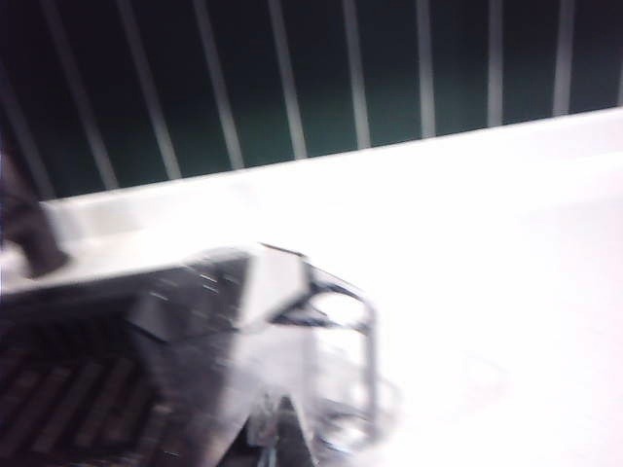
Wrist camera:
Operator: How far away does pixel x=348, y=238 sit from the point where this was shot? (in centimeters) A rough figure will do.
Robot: ~45 centimeters
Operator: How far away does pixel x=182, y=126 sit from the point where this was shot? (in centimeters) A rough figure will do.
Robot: ~51 centimeters
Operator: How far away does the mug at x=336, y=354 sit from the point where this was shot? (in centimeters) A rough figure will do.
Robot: ~29 centimeters
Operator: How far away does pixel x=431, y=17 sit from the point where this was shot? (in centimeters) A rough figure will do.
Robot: ~48 centimeters
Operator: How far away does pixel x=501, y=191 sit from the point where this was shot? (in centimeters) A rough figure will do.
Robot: ~50 centimeters
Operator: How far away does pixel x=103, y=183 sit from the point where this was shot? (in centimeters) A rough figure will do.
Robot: ~54 centimeters
